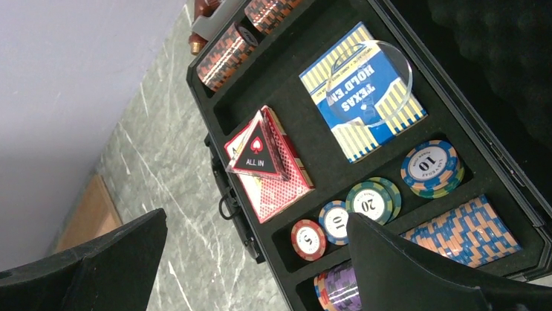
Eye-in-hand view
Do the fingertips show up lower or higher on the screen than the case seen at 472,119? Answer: Lower.
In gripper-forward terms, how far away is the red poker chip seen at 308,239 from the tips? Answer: 70 millimeters.
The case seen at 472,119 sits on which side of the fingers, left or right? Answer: Right.
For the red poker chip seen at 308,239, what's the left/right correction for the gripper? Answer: Right 45 millimeters.
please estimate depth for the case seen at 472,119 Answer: 207 millimeters.
